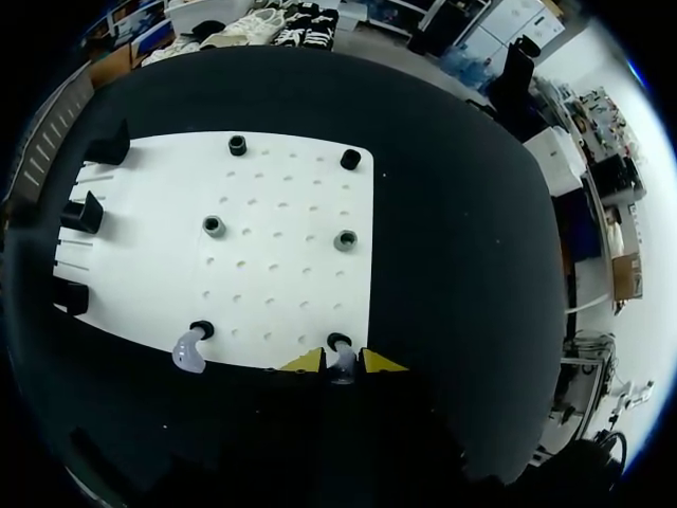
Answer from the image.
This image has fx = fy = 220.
How far does pixel (182, 162) lie from the point of view of this shot?
(A) 11.8 cm (B) 5.7 cm (C) 24.5 cm
=> A
What distance is pixel (387, 92) from the camera at?
(A) 103.6 cm (B) 33.6 cm (C) 59.0 cm (D) 19.2 cm
=> D
Is pixel (377, 85) more in the foreground than pixel (187, 308)?
(A) Yes (B) No
=> B
Estimate depth: pixel (226, 332).
(A) 11.3 cm (B) 115.8 cm (C) 24.6 cm (D) 53.3 cm
=> A
How far is it from pixel (292, 174) over to pixel (187, 308)?
(A) 17.3 cm (B) 10.9 cm
=> B
